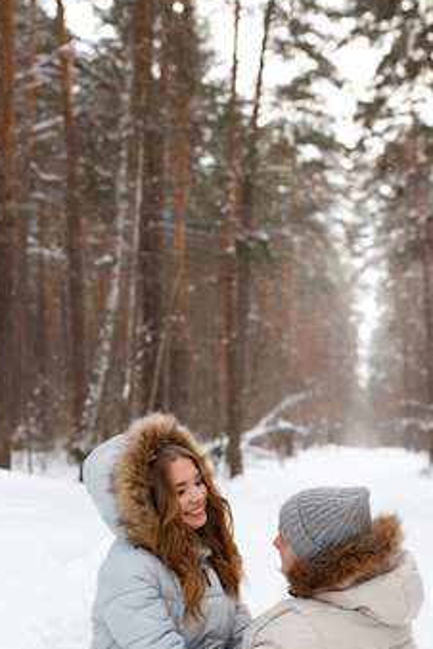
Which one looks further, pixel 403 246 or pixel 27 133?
pixel 403 246

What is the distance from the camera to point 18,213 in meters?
15.8

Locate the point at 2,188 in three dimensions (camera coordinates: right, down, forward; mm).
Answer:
(-3115, -1976, 13332)

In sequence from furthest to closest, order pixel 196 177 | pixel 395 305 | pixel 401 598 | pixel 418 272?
pixel 395 305 > pixel 418 272 > pixel 196 177 > pixel 401 598

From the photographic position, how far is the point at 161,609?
2.86 meters

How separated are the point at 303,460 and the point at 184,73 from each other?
22232 millimetres

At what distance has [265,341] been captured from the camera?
33.8 metres

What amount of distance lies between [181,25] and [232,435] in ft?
28.0

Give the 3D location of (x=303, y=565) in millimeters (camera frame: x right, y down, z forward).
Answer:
(243, 671, 2496)

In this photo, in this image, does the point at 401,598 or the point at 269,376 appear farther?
the point at 269,376

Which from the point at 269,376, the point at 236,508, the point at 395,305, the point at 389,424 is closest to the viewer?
the point at 236,508

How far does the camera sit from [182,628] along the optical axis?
2980mm

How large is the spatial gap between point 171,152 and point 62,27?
389cm

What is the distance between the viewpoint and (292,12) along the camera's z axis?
804 inches

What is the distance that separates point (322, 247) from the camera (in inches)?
1342

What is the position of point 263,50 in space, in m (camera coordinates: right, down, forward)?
(1.02, -5.98, 20.42)

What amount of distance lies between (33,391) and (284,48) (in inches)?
374

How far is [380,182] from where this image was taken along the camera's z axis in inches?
973

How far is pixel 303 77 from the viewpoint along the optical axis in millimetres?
20849

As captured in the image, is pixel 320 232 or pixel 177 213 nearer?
pixel 177 213

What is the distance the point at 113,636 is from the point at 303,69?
763 inches

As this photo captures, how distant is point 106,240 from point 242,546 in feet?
48.1

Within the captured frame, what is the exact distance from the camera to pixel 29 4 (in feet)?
60.8
